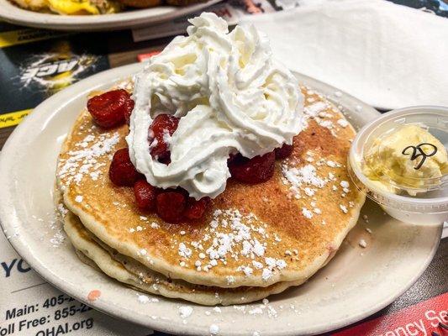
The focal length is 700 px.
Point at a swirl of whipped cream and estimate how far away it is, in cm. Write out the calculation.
Position in the image: (213, 105)
Edge pixels: (146, 177), (269, 46)
Apparent size = √((269 - 146)² + (177 - 46)²) = 180 px
Physical size ≈ 9.7 cm
Distance from the camera = focal length · physical size / apparent size = 700 · 9.7 / 180 = 37.7 cm
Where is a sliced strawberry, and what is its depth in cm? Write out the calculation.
Position in the image: (160, 135)
Edge pixels: (158, 160), (166, 114)
Apparent size = √((166 - 158)² + (160 - 114)²) = 47 px
Physical size ≈ 2.4 cm
Distance from the camera = focal length · physical size / apparent size = 700 · 2.4 / 47 = 35.7 cm
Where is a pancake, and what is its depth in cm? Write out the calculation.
Position in the image: (231, 218)
Edge pixels: (70, 208), (360, 208)
Apparent size = 360 - 70 = 290 px
Physical size ≈ 15.3 cm
Distance from the camera = focal length · physical size / apparent size = 700 · 15.3 / 290 = 36.9 cm
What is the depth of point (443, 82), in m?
0.52
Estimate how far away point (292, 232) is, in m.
0.37
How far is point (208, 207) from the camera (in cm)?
37.2
